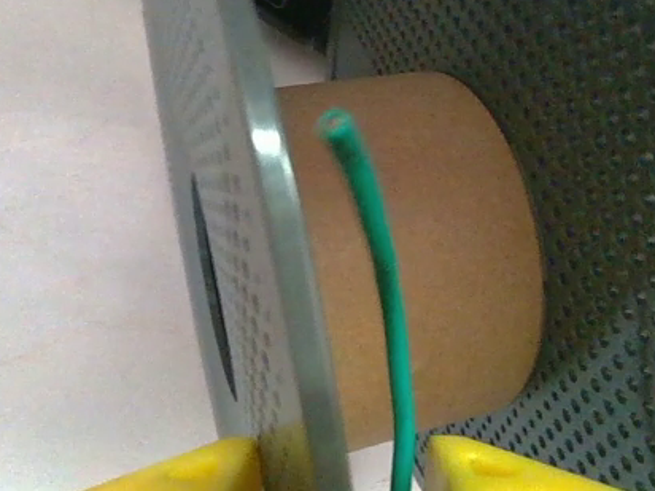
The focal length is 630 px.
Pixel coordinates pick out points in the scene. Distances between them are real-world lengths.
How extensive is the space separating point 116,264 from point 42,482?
3.28 inches

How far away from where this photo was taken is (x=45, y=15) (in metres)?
0.235

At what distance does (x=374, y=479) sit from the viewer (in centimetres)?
26.2

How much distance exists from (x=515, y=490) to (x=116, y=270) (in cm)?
19.5

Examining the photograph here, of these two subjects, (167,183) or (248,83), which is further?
(167,183)

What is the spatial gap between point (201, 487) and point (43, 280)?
0.180 meters

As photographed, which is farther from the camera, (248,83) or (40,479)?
(40,479)

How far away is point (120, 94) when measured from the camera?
24.1 centimetres

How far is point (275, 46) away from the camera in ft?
0.844

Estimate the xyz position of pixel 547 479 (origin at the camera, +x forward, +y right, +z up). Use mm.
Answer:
(76, 27, -28)

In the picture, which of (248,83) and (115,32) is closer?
(248,83)

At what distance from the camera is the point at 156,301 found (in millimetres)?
242

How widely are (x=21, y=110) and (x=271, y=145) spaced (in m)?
0.212

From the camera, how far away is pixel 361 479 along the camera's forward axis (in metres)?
0.260

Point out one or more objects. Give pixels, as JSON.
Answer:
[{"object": "thin green cable", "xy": [388, 332]}]

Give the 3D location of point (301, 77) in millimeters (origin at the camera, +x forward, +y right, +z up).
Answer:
(258, -11, 70)

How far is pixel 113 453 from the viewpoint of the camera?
0.235m

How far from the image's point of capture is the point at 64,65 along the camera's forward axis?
0.774ft
